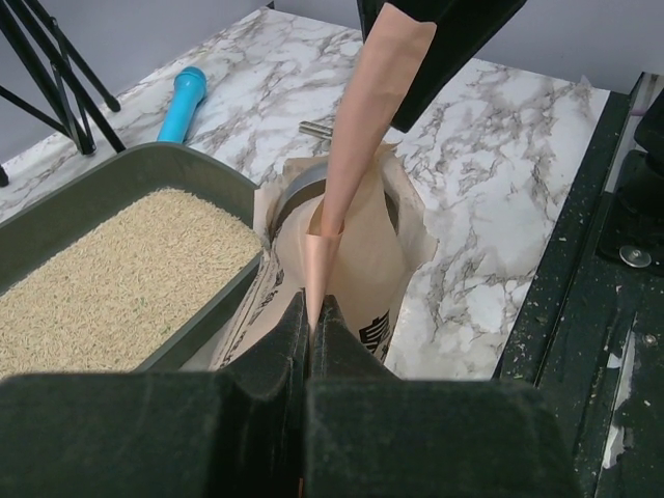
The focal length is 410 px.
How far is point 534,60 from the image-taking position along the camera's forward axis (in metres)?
0.70

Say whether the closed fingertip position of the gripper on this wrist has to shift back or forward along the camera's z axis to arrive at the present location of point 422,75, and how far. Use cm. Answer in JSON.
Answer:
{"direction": "forward", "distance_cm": 4.1}

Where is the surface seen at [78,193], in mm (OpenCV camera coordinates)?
(-295, -70, 463)

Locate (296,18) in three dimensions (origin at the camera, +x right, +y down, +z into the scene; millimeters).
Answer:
(-80, -490, 838)

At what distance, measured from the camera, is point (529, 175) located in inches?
20.57

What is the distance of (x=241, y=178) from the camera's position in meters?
0.45

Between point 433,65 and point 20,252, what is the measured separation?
473 mm

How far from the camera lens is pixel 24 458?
0.099 feet

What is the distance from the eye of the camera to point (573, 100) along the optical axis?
0.62m

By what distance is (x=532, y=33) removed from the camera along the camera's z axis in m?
0.68

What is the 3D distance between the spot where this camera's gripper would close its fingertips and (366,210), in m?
0.04

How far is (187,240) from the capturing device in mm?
470

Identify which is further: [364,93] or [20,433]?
[364,93]

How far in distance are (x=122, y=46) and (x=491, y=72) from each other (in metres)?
0.62

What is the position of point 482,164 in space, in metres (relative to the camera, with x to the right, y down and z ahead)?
(0.197, -0.119, 0.539)

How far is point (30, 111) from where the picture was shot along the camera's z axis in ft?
1.70

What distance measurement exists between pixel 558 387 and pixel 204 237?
1.291 ft

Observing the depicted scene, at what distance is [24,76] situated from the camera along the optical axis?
556 mm

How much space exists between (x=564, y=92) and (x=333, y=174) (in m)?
0.66

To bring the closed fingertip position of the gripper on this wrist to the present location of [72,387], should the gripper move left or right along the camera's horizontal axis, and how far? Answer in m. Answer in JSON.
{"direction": "left", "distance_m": 0.016}

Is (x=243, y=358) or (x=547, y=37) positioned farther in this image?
(x=547, y=37)

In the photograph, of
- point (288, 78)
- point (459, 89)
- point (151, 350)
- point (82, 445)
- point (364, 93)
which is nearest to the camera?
point (82, 445)

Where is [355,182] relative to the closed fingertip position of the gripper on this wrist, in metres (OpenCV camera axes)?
(0.013, -0.041, -0.023)

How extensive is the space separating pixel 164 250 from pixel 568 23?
2.292ft

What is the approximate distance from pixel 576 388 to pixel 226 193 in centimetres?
41.4

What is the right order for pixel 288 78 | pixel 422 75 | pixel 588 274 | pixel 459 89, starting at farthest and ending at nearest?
pixel 288 78 → pixel 459 89 → pixel 588 274 → pixel 422 75
